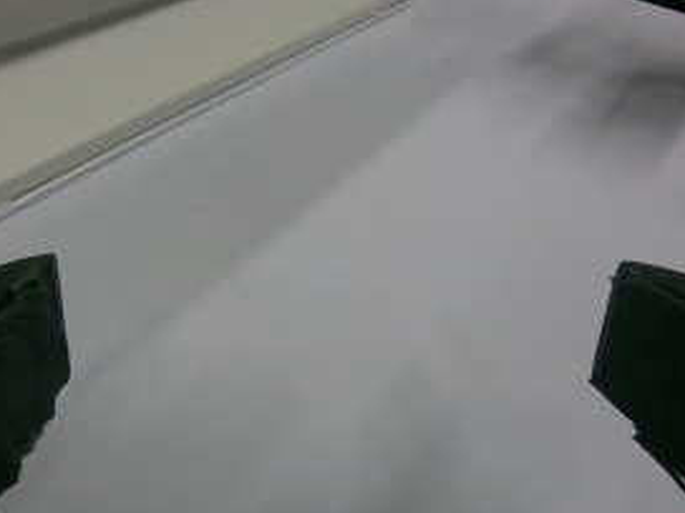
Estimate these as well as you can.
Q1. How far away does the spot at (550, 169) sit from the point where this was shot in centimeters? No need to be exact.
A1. 28 centimetres

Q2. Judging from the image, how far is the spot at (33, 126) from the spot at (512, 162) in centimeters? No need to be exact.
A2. 22 centimetres

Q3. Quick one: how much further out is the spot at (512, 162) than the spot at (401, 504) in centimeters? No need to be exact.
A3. 13 centimetres

